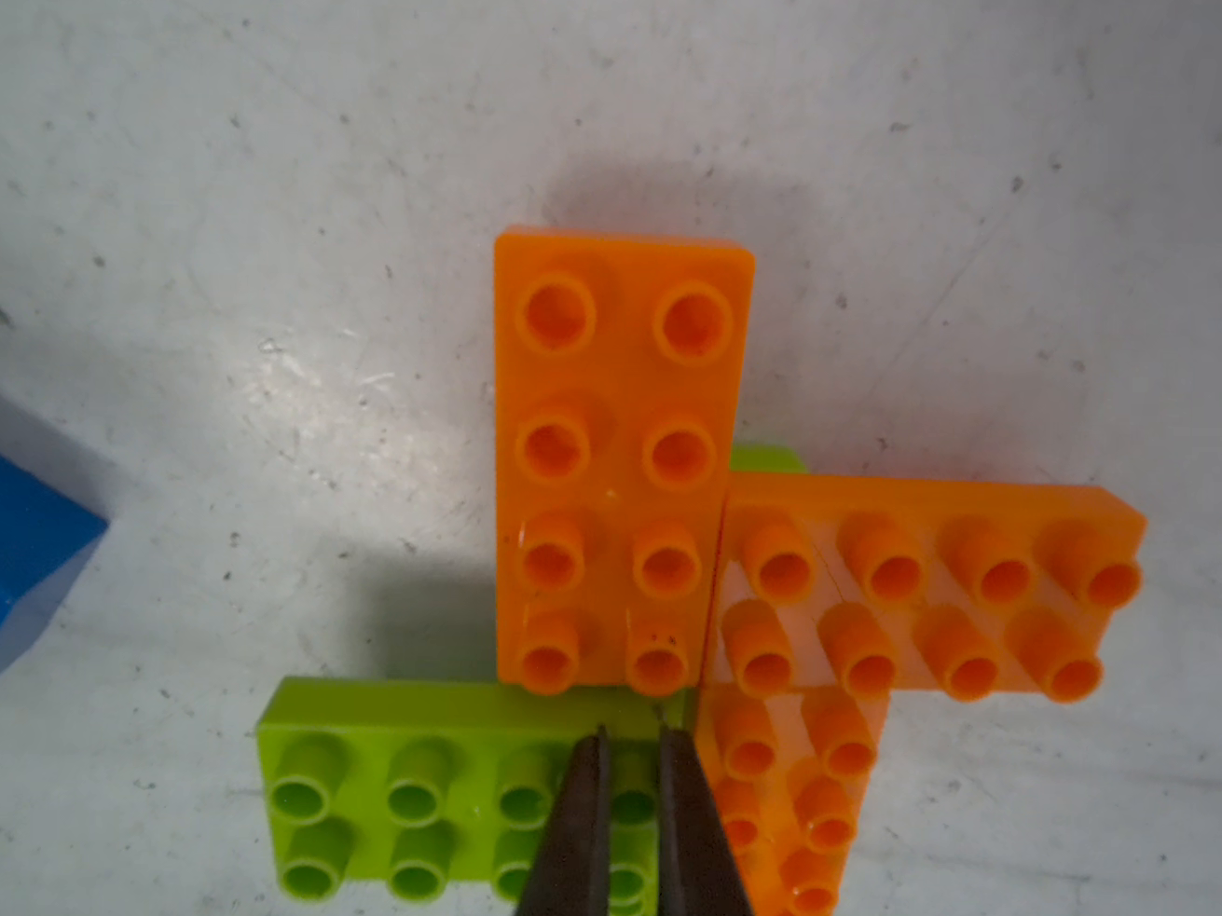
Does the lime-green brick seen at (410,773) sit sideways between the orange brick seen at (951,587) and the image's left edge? Yes
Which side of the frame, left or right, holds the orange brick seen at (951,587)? Right
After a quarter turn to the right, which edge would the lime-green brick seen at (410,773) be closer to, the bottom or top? Top
